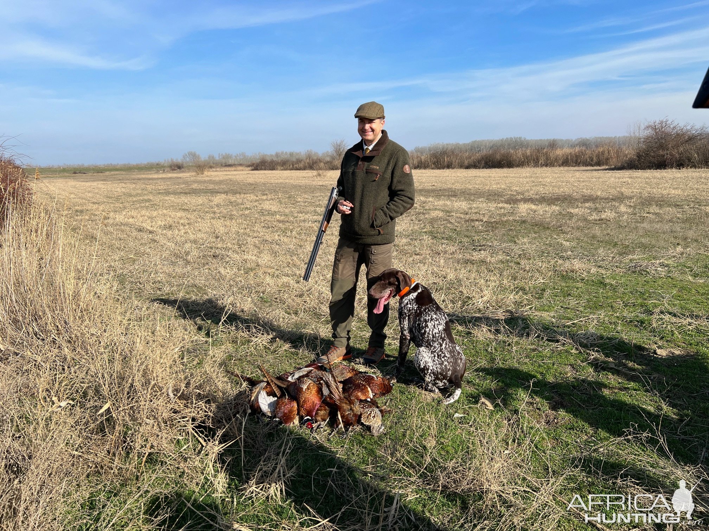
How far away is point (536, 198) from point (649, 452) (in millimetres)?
16494

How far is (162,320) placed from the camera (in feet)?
19.8

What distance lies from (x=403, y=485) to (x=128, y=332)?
2.97m

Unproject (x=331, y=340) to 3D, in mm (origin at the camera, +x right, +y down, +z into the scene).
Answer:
(-281, 913, 5367)

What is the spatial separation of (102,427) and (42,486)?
1.78 ft

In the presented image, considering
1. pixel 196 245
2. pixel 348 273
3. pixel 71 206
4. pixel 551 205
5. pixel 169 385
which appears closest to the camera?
pixel 169 385

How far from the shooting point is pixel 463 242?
423 inches

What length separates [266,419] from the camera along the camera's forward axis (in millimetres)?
3508

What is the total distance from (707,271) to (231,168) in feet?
232

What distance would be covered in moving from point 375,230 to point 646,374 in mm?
3011

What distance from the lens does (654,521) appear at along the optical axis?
2.62 m

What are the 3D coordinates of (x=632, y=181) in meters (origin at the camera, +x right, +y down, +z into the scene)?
(14.85, -4.52, 23.48)

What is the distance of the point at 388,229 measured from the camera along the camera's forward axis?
4.41m

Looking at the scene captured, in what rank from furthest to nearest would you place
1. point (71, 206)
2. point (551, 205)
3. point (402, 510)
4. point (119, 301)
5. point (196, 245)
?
point (71, 206)
point (551, 205)
point (196, 245)
point (119, 301)
point (402, 510)

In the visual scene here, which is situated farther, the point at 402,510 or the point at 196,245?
the point at 196,245

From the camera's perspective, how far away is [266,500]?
284cm

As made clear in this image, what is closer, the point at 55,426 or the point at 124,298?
the point at 55,426

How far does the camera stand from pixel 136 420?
310cm

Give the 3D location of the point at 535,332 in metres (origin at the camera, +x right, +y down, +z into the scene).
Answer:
(2.18, 0.81, 5.30)

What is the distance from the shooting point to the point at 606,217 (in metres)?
12.8

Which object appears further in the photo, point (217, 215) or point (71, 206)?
point (71, 206)

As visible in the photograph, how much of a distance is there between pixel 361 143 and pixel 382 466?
2961 millimetres

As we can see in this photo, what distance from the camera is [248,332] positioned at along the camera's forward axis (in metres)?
5.57
